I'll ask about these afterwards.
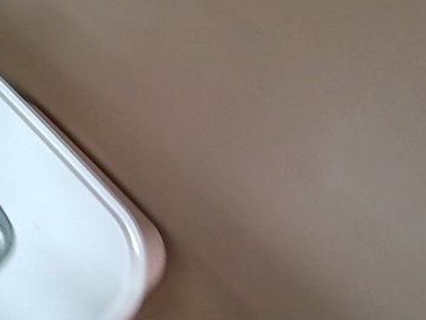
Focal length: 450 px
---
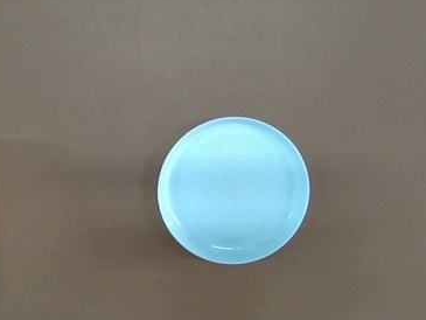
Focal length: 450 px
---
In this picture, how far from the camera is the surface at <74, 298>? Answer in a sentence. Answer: The picture puts the surface at <74, 298> at a depth of 58.4 cm.
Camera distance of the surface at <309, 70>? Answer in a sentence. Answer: The camera's distance to the surface at <309, 70> comes out to 55.4 cm.
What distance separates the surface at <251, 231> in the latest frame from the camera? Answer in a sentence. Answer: The estimated depth of the surface at <251, 231> in the latest frame from the camera is 57.8 cm.
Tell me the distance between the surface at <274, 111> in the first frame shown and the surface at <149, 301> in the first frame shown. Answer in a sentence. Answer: The distance from the surface at <274, 111> in the first frame shown to the surface at <149, 301> in the first frame shown is 24.5 cm.
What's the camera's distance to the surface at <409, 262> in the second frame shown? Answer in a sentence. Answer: The camera is separated from the surface at <409, 262> in the second frame shown by 59.5 cm.
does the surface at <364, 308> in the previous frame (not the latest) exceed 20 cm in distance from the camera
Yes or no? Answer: yes
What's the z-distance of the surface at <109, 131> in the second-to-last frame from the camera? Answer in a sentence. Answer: The camera is separated from the surface at <109, 131> in the second-to-last frame by 52.2 cm.
